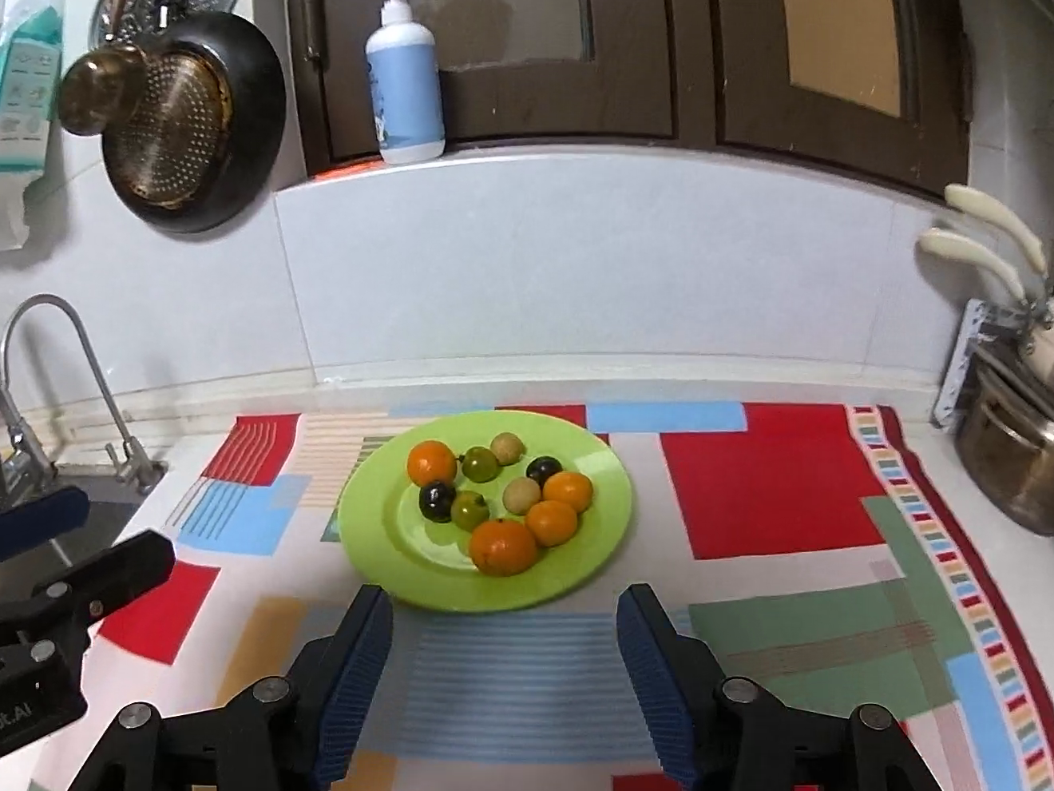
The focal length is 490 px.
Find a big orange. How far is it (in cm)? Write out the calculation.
Pixel: (504, 548)
Opposite edges: (469, 547), (536, 547)
Size in the image = 536 − 469 = 67 px
Real size ≈ 4.3 cm
Depth = focal length × real size / size in the image = 490 × 4.3 / 67 = 31.4 cm
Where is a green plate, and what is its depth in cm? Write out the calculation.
Pixel: (402, 552)
Opposite edges: (338, 511), (630, 511)
Size in the image = 630 − 338 = 292 px
Real size ≈ 21.5 cm
Depth = focal length × real size / size in the image = 490 × 21.5 / 292 = 36.1 cm
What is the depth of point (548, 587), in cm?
29.2
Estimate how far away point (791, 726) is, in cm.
6.5
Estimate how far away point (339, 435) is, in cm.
46.1
